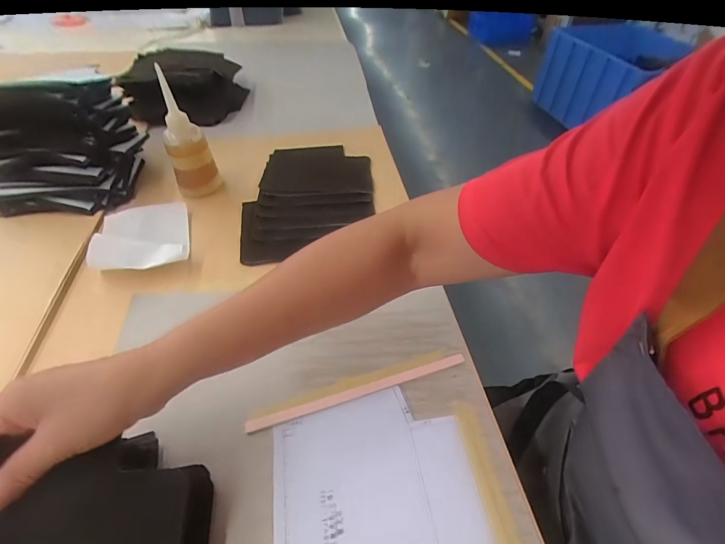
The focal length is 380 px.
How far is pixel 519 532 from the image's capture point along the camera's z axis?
29.0 centimetres

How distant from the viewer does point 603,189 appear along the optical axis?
0.232 meters

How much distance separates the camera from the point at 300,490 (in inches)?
12.28

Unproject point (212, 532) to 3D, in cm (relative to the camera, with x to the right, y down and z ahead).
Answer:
(-11.4, 19.9, 29.1)

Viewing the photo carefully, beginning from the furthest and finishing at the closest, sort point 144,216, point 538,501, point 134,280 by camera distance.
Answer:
point 144,216 → point 134,280 → point 538,501

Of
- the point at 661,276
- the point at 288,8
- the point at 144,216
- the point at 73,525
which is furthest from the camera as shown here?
the point at 288,8

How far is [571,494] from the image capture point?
353mm

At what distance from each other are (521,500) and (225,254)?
425 millimetres

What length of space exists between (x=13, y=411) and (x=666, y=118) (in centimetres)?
42.7

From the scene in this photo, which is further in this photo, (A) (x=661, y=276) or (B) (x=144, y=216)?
(B) (x=144, y=216)

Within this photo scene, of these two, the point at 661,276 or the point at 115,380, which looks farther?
the point at 115,380

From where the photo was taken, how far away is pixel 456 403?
1.185 feet

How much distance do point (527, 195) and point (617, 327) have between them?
0.109 m

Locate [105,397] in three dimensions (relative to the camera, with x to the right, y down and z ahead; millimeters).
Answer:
(-174, 85, 257)

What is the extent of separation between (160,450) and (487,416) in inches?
11.58

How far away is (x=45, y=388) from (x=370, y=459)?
0.244m

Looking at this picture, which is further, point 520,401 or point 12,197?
point 12,197

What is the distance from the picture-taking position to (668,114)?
208 millimetres

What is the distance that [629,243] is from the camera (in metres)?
0.233

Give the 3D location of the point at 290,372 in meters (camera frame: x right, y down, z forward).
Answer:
(-0.073, 0.102, 0.386)

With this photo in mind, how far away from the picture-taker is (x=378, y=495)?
309mm

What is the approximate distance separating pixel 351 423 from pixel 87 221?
48.1cm

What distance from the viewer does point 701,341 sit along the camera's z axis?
0.683 ft
